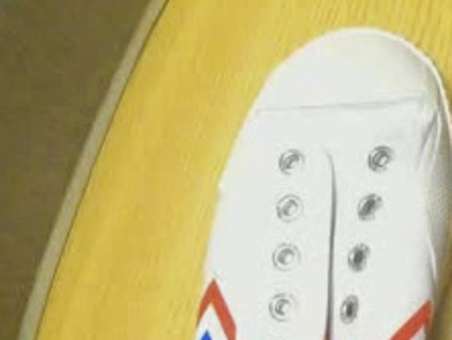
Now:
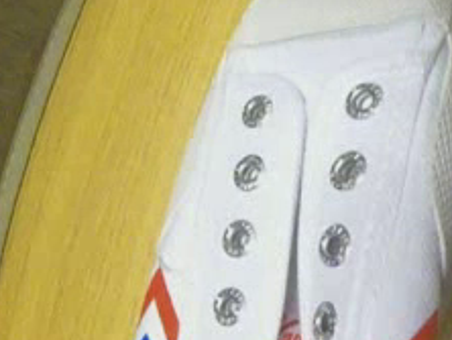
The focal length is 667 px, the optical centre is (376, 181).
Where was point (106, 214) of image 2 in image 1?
[136, 273]
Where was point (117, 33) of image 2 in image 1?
[145, 126]
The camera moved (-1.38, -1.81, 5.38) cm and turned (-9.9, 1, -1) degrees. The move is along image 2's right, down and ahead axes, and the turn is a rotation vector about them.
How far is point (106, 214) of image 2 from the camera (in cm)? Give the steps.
In image 1: (136, 273)
Lens distortion: too large to triangulate
Depth by eye ≈ 23.4 cm
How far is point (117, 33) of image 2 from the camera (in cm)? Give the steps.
In image 1: (145, 126)
Lens distortion: too large to triangulate
Depth by eye ≈ 24.6 cm
